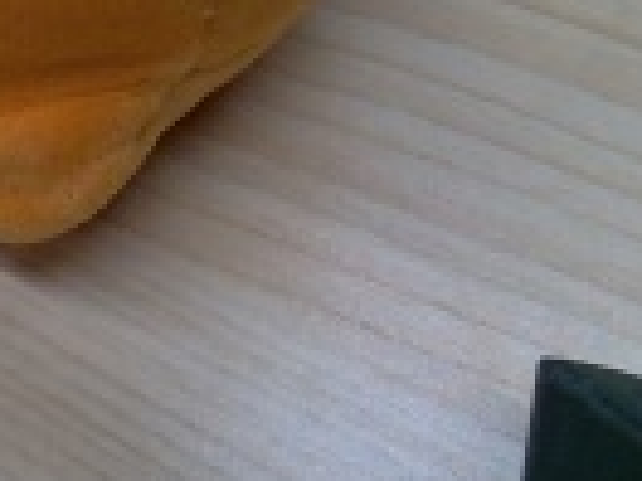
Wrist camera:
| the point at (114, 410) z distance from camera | 5 inches |
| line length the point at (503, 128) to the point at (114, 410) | 3 inches |
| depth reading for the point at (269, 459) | 5 inches |
